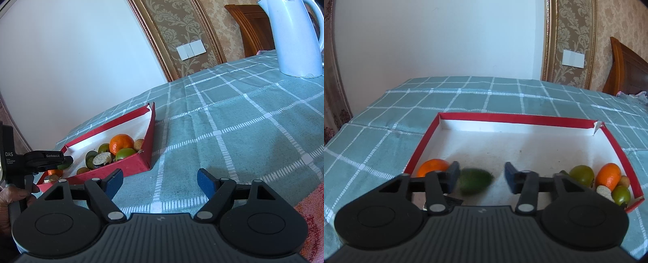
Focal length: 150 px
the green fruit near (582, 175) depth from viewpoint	5.9 inches
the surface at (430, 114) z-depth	12.7 inches
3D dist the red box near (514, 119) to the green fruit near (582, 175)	5.6 inches
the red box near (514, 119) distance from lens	10.0 inches
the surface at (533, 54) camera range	29.0 inches
